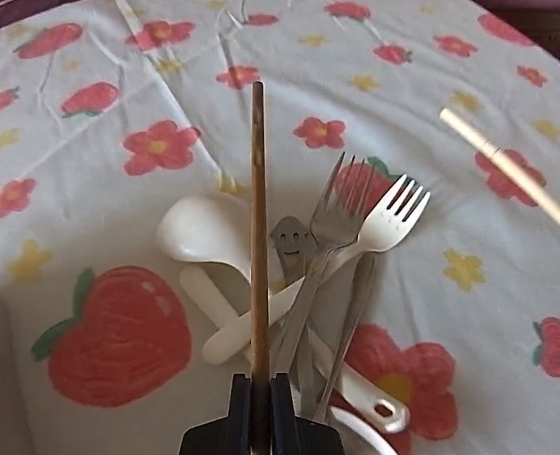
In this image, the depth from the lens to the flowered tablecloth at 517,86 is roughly 363 millimeters.
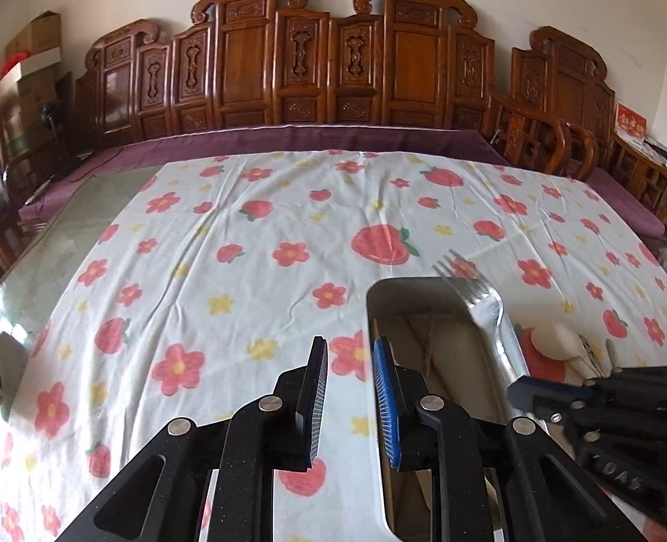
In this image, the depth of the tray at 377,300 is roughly 263 millimeters.
